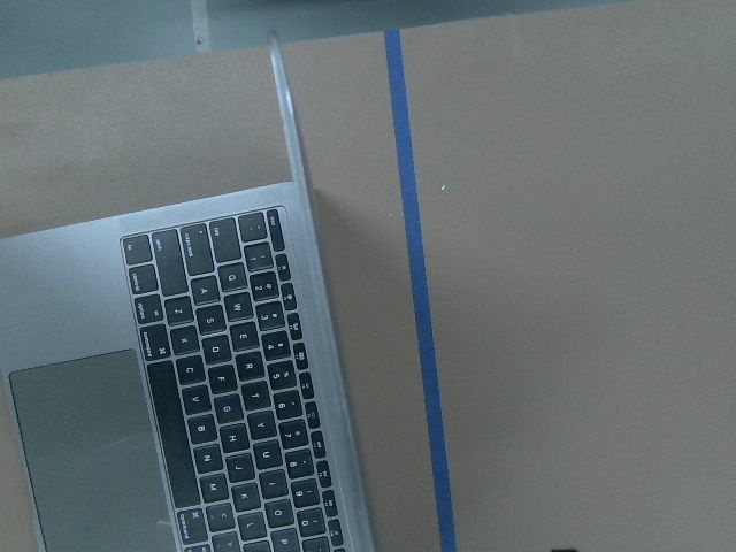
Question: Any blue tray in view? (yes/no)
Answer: No.

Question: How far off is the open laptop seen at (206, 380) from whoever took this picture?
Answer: Roughly 34.3 cm.

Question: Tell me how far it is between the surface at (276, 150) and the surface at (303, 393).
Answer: Roughly 15.8 cm.

